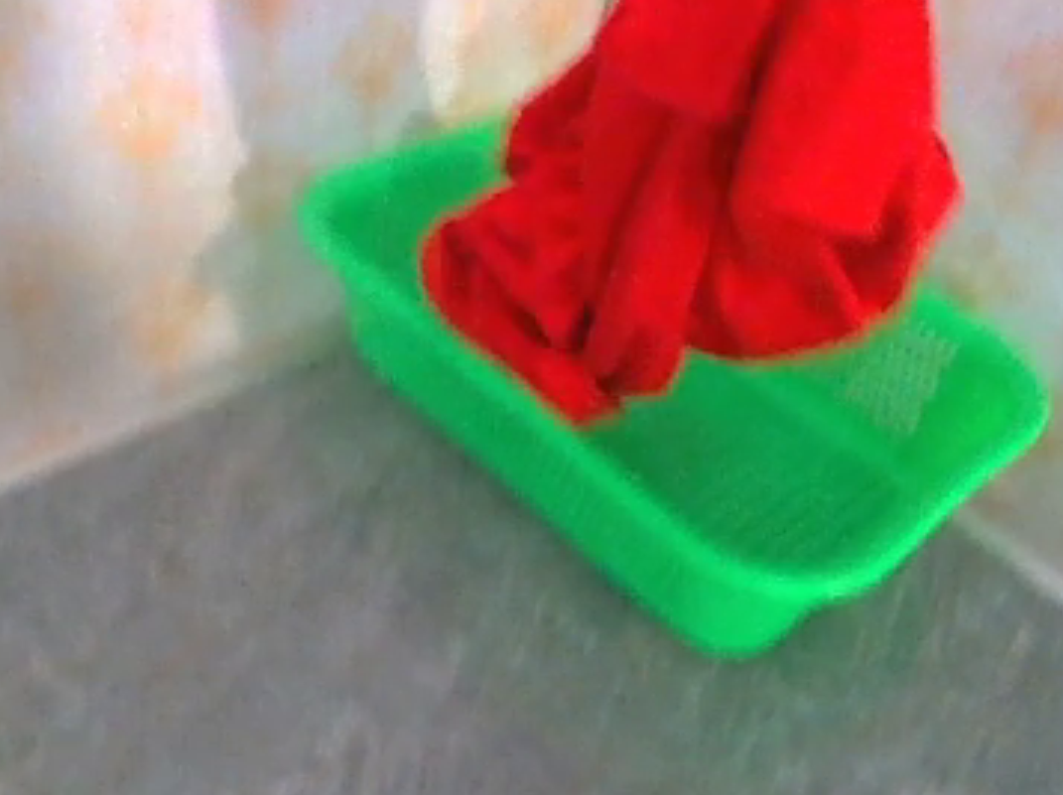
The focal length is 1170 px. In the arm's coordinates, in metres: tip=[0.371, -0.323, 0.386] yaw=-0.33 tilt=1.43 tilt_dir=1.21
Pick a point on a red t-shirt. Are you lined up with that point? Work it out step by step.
Red t-shirt: pixel (730, 153)
Spot straight below the gripper: below the picture
Gap right in the picture ≈ 0.084 m
Gap up in the picture ≈ 0.311 m
Picture right, in the arm's axes = (cos(yaw), sin(yaw)) = (cos(-0.33), sin(-0.33)) = (0.946, -0.324)
Picture up, in the arm's axes = (-sin(yaw), cos(yaw)) = (0.324, 0.946)
Move = gap right × picture right + gap up × picture up = 0.084 × (0.946, -0.324) + 0.311 × (0.324, 0.946) = (0.180, 0.267) m
New position = tip + move = (0.371, -0.323) + (0.180, 0.267) = (0.551, -0.056) m
Distance to move = √(0.180² + 0.267²) = 0.322 m
Lined up (within 0.02 m)? 0.322 ≥ 0.02, so no
